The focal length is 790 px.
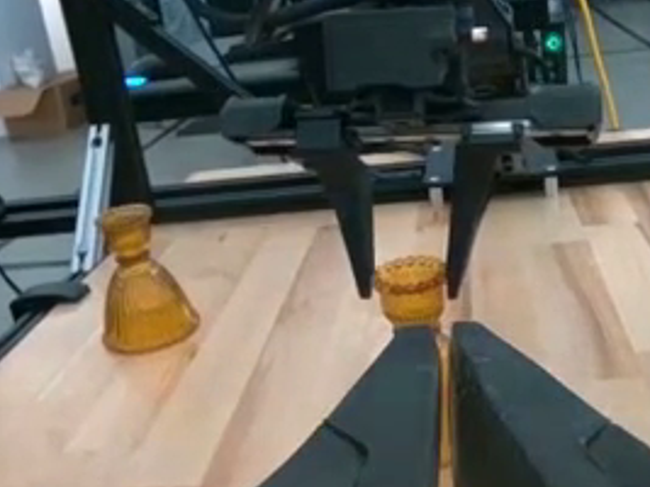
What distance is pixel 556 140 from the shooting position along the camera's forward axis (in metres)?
0.381

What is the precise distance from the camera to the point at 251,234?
747 mm

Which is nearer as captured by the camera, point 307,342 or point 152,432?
point 152,432

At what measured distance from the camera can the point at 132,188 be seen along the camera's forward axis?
80.8 cm

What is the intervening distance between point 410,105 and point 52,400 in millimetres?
305

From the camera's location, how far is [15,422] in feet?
1.622

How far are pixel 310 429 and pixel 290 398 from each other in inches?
1.53

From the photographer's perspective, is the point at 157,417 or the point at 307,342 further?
the point at 307,342

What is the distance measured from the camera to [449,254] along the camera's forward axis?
14.89 inches

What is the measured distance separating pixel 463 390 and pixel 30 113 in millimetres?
5814

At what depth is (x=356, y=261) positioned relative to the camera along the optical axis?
1.267 ft

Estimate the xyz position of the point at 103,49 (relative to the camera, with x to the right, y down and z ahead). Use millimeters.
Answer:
(-210, -185, 758)

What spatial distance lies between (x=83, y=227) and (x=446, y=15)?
0.514 m

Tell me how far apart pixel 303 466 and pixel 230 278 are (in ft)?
1.941

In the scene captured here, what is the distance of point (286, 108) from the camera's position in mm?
375

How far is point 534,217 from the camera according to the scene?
67.7cm

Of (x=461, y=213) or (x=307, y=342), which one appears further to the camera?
(x=307, y=342)

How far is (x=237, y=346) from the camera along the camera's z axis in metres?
0.540

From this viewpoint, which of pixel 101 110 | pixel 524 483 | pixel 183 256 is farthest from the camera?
pixel 101 110

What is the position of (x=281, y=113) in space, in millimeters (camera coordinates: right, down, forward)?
(-20, -62, 375)

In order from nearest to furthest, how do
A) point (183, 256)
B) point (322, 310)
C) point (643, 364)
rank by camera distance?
point (643, 364)
point (322, 310)
point (183, 256)

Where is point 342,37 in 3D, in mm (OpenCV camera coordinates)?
(7, -84, 319)

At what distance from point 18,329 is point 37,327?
0.62 inches
